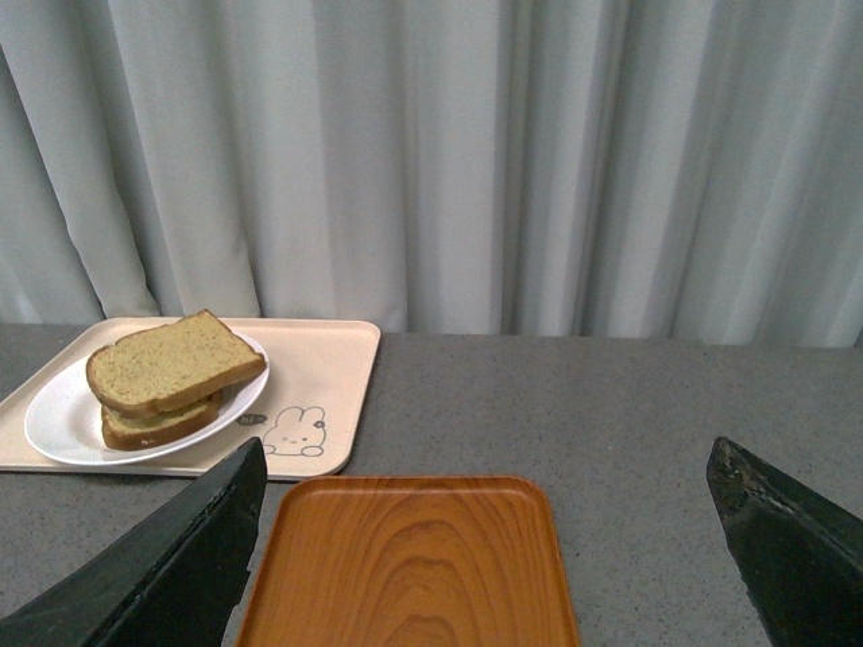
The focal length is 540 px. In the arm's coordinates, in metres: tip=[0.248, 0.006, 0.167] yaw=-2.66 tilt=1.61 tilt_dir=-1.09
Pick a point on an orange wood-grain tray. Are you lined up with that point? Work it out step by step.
Orange wood-grain tray: pixel (397, 560)
Where the gripper would land, going straight down: below the image
Gap right in the image: about -0.042 m
Gap up in the image: about 0.194 m
Image right, in the arm's axes = (cos(yaw), sin(yaw)) = (cos(-2.66), sin(-2.66)) = (-0.886, -0.463)
Image up, in the arm's axes = (-sin(yaw), cos(yaw)) = (0.463, -0.886)
Move = gap right * image right + gap up * image up = -0.042 * (-0.886, -0.463) + 0.194 * (0.463, -0.886) = (0.127, -0.152) m
Goal = tip + move = (0.248, 0.006) + (0.127, -0.152) = (0.375, -0.146) m
Distance to move = sqrt(0.127^2 + (-0.152)^2) = 0.198 m
Lined up (within 0.02 m)? 0.198 >= 0.02, so no
